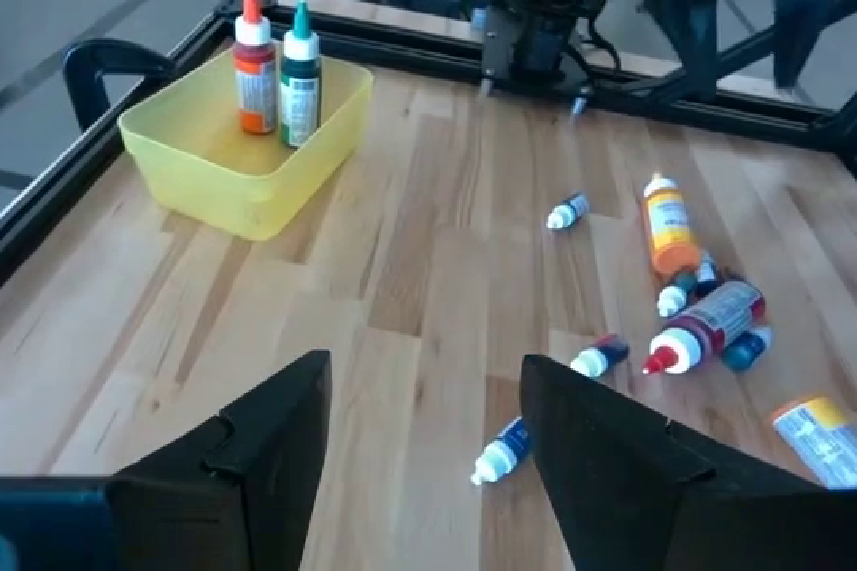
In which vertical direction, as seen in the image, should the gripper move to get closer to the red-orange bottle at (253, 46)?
up

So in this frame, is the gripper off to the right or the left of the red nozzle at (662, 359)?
left

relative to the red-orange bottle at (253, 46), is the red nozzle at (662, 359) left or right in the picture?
right

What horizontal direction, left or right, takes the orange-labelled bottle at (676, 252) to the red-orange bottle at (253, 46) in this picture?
left

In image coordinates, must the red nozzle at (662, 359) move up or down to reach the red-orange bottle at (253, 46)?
up

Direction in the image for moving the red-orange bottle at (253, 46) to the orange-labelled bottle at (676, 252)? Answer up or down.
down

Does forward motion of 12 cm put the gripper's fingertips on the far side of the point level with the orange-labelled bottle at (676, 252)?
No.

